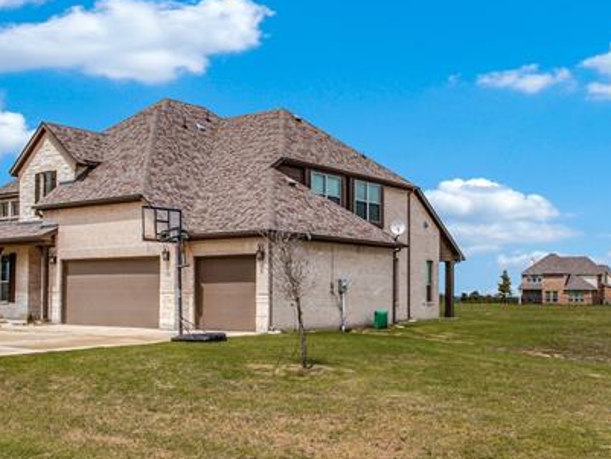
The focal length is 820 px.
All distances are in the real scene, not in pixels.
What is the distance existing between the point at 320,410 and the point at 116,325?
16916 millimetres

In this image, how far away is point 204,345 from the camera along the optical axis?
1984 cm

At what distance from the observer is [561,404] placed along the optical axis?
45.1ft

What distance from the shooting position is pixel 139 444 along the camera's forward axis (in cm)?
1205

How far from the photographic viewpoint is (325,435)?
1196 cm

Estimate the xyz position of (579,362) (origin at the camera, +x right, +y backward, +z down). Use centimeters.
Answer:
(702, -2113, 343)

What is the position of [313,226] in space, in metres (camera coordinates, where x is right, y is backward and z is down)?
(0.23, -26.10, -0.06)

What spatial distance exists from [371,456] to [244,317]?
584 inches

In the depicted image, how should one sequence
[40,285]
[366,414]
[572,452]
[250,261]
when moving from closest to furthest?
[572,452] < [366,414] < [250,261] < [40,285]

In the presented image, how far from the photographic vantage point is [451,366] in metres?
17.8

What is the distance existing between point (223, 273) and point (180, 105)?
35.8ft

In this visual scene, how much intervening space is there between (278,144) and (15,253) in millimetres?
11411

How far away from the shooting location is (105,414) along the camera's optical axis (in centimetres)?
1360

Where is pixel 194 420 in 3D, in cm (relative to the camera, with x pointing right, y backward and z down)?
(-179, -1306, 307)

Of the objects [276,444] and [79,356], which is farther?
[79,356]

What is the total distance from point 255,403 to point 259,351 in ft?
16.0

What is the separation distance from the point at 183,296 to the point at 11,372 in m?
10.5

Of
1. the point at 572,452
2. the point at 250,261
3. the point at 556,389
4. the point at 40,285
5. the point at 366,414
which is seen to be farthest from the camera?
the point at 40,285

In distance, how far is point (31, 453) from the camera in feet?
39.5

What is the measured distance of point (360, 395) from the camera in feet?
46.9

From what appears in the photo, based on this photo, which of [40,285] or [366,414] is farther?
[40,285]

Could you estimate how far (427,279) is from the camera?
117 ft

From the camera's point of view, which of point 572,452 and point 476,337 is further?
point 476,337
